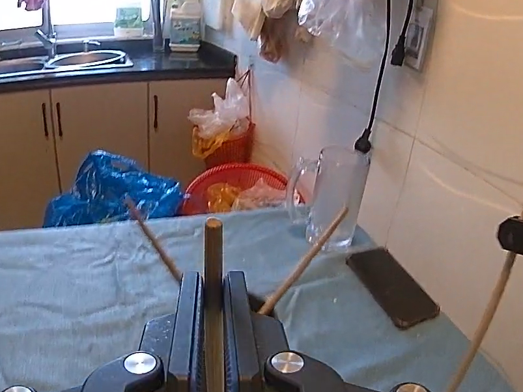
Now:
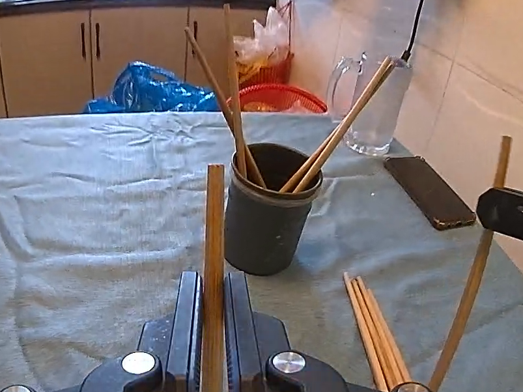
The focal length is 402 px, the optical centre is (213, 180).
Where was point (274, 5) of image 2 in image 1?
[233, 74]
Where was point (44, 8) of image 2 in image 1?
[5, 88]
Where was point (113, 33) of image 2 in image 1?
[74, 112]
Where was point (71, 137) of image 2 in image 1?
[37, 257]
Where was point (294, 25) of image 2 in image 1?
[254, 96]
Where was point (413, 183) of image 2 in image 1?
[376, 279]
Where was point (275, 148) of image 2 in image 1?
hidden
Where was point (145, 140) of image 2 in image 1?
[108, 260]
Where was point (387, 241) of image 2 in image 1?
[349, 351]
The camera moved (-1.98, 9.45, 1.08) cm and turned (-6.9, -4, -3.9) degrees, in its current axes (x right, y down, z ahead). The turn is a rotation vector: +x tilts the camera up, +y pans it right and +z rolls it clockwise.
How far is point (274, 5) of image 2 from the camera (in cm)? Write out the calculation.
Same point in image 1: (233, 74)
Lens distortion: too large to triangulate
Estimated depth ≈ 145.5 cm
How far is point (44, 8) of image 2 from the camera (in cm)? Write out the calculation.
Same point in image 1: (5, 88)
Lens distortion: too large to triangulate
Estimated depth ≈ 127.7 cm
